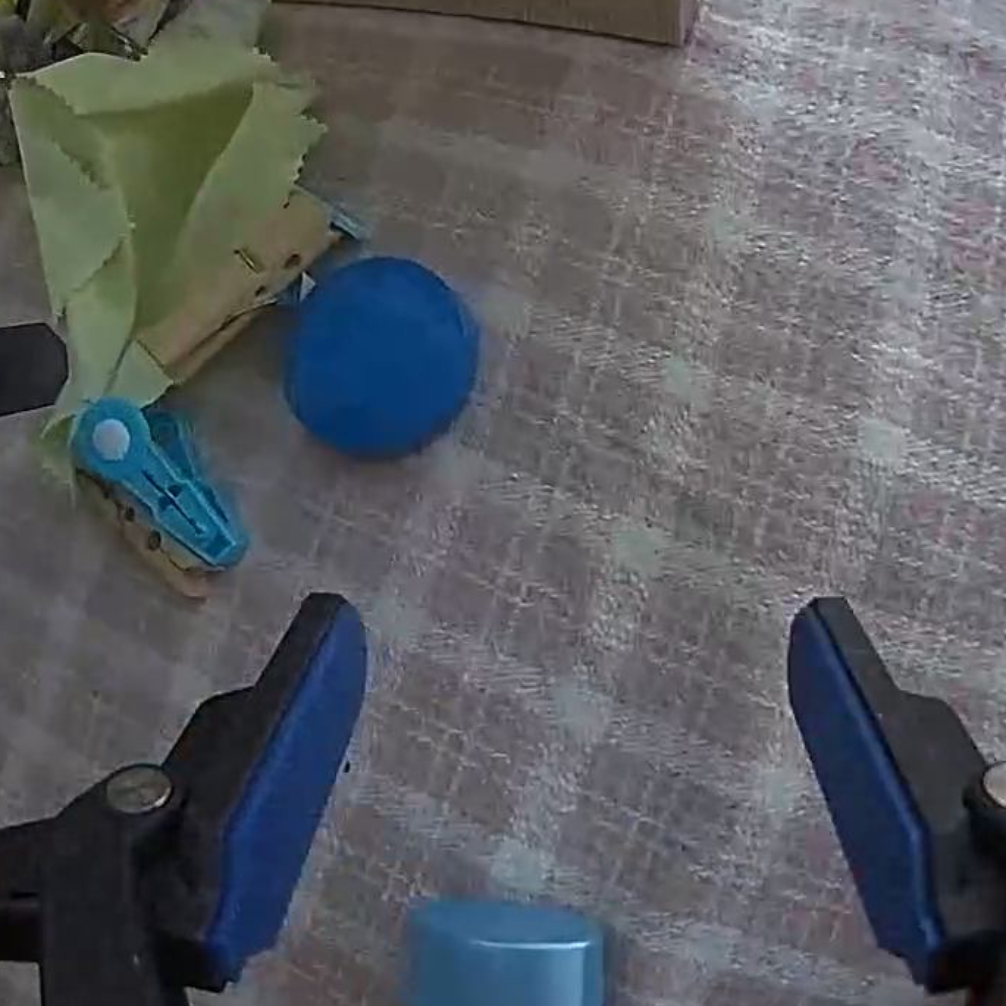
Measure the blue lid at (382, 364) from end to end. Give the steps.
Real size ≈ 4.4 cm
Opposite edges: (382, 256), (382, 460)
Apparent size = 460 − 256 = 204 px
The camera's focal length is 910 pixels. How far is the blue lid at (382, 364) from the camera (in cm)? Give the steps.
Depth = focal length × real size / apparent size = 910 × 4.4 / 204 = 19.6 cm
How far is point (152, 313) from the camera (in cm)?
19.5
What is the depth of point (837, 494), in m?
0.169
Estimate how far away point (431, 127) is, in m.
0.210
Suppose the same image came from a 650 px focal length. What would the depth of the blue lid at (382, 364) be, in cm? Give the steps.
Depth = focal length × real size / apparent size = 650 × 4.4 / 204 = 14.0 cm
